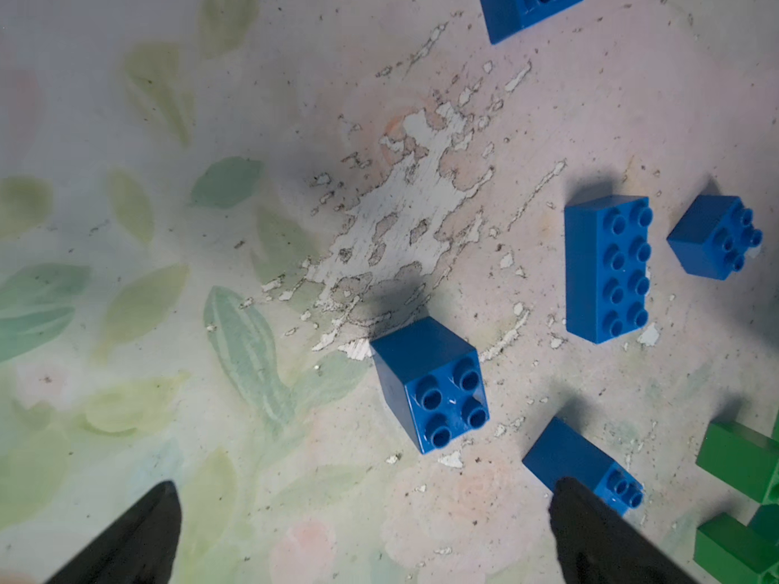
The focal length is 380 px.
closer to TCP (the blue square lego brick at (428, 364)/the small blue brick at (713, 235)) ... the blue square lego brick
